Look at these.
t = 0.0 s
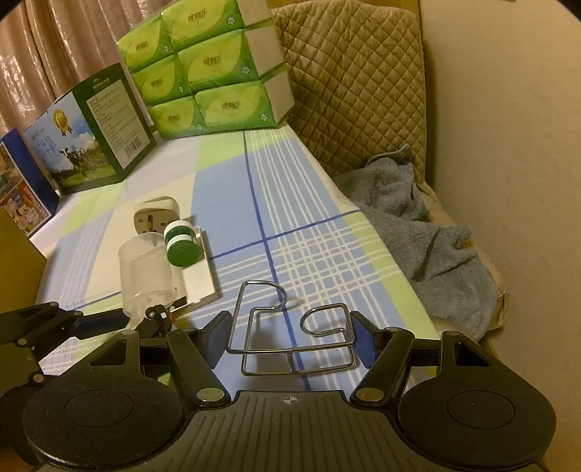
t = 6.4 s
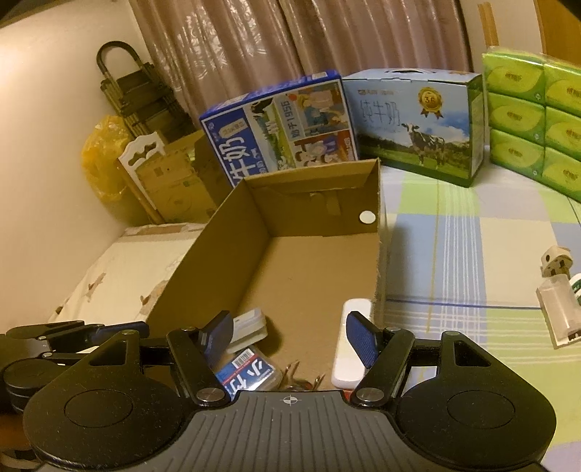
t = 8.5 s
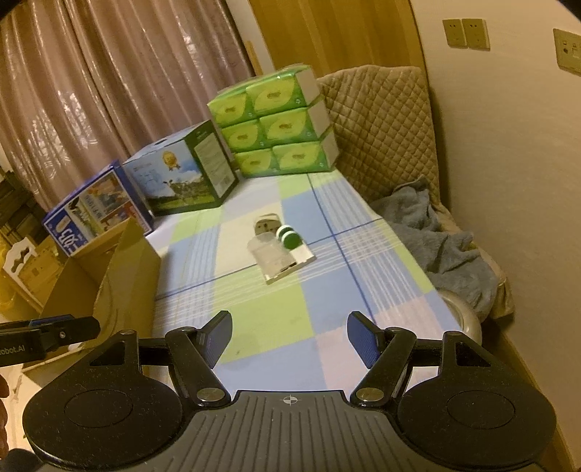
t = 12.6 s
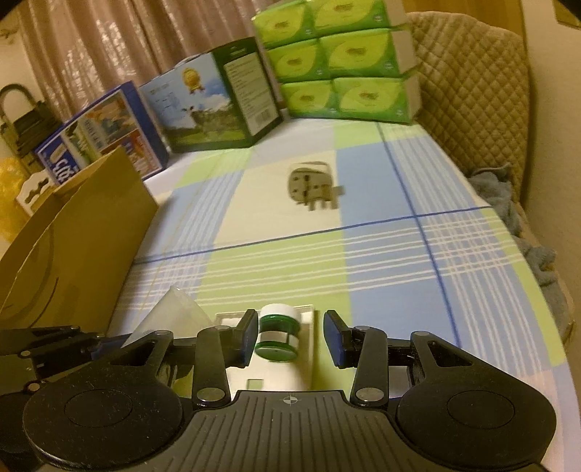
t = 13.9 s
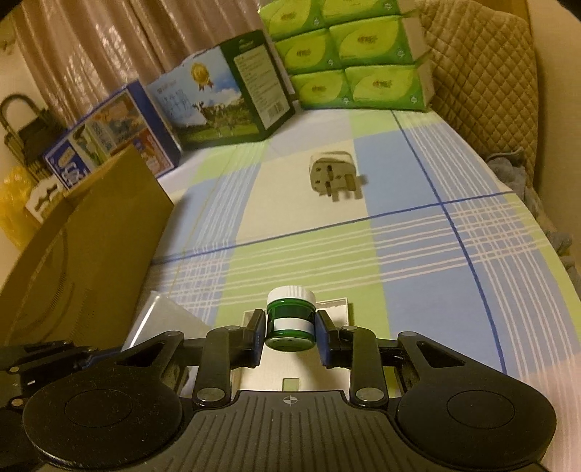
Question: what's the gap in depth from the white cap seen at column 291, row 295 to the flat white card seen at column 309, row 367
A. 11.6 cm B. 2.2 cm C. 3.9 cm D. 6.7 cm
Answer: C.

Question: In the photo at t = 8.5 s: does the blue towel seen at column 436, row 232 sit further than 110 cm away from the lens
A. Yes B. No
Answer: B.

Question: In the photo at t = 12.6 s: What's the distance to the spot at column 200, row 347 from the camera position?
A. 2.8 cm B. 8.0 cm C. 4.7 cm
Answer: B.

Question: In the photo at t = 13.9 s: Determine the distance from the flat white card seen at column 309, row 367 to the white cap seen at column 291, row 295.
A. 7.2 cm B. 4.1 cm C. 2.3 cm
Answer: A.

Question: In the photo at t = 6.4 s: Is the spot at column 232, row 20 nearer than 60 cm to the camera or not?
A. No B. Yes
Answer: A.

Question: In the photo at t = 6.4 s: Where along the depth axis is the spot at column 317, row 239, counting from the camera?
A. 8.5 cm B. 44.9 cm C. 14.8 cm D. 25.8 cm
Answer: B.

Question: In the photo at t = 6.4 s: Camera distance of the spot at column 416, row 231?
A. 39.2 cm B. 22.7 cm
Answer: A.

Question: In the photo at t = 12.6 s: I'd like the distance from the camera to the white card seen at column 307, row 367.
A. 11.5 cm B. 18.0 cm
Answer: B.

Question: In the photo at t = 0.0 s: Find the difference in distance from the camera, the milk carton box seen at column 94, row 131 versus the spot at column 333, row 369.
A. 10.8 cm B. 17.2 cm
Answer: B.

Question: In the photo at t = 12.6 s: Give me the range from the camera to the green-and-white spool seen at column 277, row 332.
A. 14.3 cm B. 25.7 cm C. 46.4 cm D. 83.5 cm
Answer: A.

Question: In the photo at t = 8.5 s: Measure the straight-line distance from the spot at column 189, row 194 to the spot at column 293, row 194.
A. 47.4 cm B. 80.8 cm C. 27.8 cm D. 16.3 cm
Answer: C.

